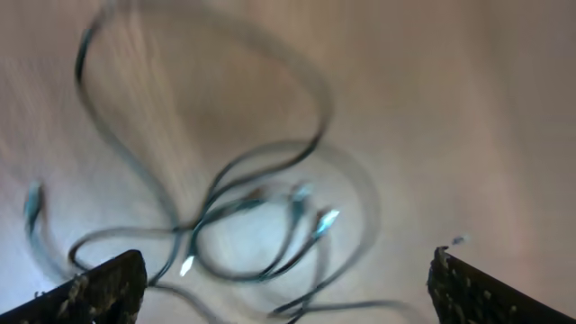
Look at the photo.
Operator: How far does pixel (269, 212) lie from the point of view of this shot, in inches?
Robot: 13.1 in.
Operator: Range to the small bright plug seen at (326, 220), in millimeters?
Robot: 345 mm.
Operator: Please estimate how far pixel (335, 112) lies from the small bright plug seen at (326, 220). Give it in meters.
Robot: 0.128 m.
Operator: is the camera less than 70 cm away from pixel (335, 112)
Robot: Yes.
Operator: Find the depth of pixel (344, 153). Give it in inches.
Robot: 13.6 in.
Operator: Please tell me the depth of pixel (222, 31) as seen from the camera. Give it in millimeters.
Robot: 314 mm.
